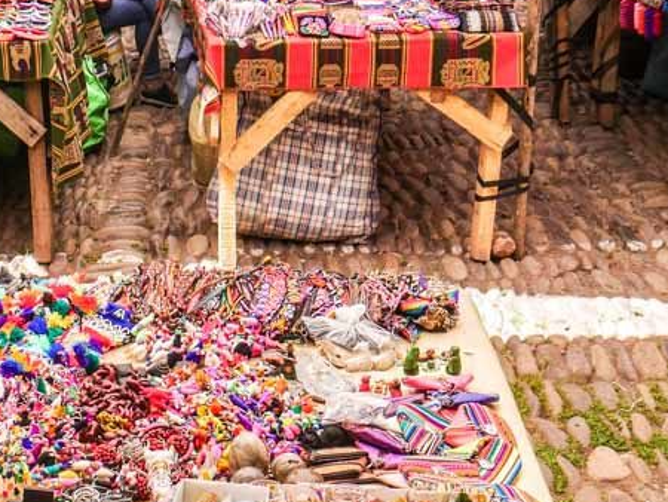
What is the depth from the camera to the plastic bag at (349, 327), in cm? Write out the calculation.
Opposite edges: (308, 334), (393, 334)
True size parallel to the image plane ≈ 26.0 cm
Size in the image = 393 - 308 = 85 px
Focal length ≈ 1200 px
Distance from the camera = focal length * true size / size in the image = 1200 * 26.0 / 85 = 367.1 cm
